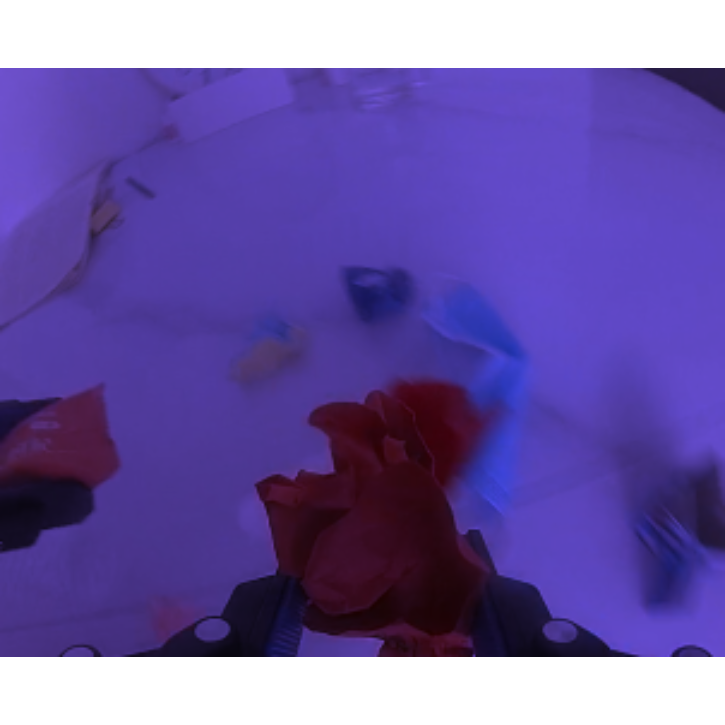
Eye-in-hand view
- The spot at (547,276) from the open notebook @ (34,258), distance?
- The spot at (547,276) and the open notebook @ (34,258) sit about 73.1 cm from each other.
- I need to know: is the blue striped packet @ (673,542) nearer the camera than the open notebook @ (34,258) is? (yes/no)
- Yes
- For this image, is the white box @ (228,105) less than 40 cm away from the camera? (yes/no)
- No
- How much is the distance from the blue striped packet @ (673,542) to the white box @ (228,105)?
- The blue striped packet @ (673,542) and the white box @ (228,105) are 77.9 cm apart.
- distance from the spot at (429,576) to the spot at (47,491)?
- The vector from the spot at (429,576) to the spot at (47,491) has a length of 15.3 cm.
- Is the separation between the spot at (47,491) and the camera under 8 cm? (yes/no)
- No
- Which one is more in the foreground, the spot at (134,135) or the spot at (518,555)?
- Depth-wise, of the spot at (134,135) and the spot at (518,555), the nearer is the spot at (518,555).
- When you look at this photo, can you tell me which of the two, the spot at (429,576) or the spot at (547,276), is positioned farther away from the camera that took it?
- When the spot at (429,576) and the spot at (547,276) are compared by camera distance, the farther is the spot at (547,276).
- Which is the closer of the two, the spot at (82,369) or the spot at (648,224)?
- Between the spot at (82,369) and the spot at (648,224), the lens is nearest to the spot at (648,224).
